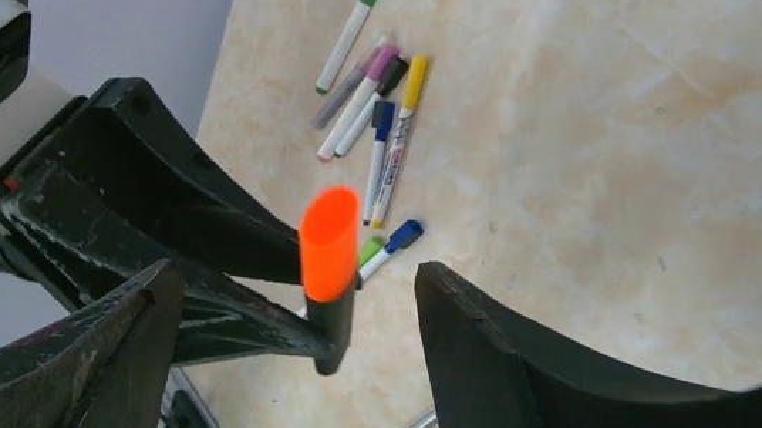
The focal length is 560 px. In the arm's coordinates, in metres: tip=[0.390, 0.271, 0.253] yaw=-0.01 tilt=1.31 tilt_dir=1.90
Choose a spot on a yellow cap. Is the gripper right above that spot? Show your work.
Yellow cap: at (418, 64)
Where the gripper would land: (651, 304)
Offset right in the picture ≈ -0.134 m
Offset up in the picture ≈ 0.190 m
Picture right, in the arm's axes = (cos(yaw), sin(yaw)) = (cos(-0.01), sin(-0.01)) = (1.000, -0.010)
Picture up, in the arm's axes = (-sin(yaw), cos(yaw)) = (0.010, 1.000)
Move = offset right × picture right + offset up × picture up = -0.134 × (1.000, -0.010) + 0.190 × (0.010, 1.000) = (-0.132, 0.191) m
New position = tip + move = (0.390, 0.271) + (-0.132, 0.191) = (0.258, 0.462) m
Distance to move = √((-0.132)² + 0.191²) = 0.232 m
Lined up (within 0.02 m)? 0.232 ≥ 0.02, so no
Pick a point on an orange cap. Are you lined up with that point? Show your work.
Orange cap: at (330, 226)
Where the gripper would land: (651, 304)
Offset right in the picture ≈ -0.009 m
Offset up in the picture ≈ 0.015 m
Picture right, in the arm's axes = (cos(yaw), sin(yaw)) = (cos(-0.01), sin(-0.01)) = (1.000, -0.010)
Picture up, in the arm's axes = (-sin(yaw), cos(yaw)) = (0.010, 1.000)
Move = offset right × picture right + offset up × picture up = -0.009 × (1.000, -0.010) + 0.015 × (0.010, 1.000) = (-0.009, 0.015) m
New position = tip + move = (0.390, 0.271) + (-0.009, 0.015) = (0.381, 0.286) m
Distance to move = √((-0.009)² + 0.015²) = 0.017 m
Lined up (within 0.02 m)? 0.017 < 0.02, so yes
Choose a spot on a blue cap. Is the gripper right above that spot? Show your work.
Blue cap: at (408, 233)
Where the gripper would land: (651, 304)
Offset right in the picture ≈ -0.156 m
Offset up in the picture ≈ 0.059 m
Picture right, in the arm's axes = (cos(yaw), sin(yaw)) = (cos(-0.01), sin(-0.01)) = (1.000, -0.010)
Picture up, in the arm's axes = (-sin(yaw), cos(yaw)) = (0.010, 1.000)
Move = offset right × picture right + offset up × picture up = -0.156 × (1.000, -0.010) + 0.059 × (0.010, 1.000) = (-0.155, 0.061) m
New position = tip + move = (0.390, 0.271) + (-0.155, 0.061) = (0.235, 0.332) m
Distance to move = √((-0.155)² + 0.061²) = 0.167 m
Lined up (within 0.02 m)? 0.167 ≥ 0.02, so no
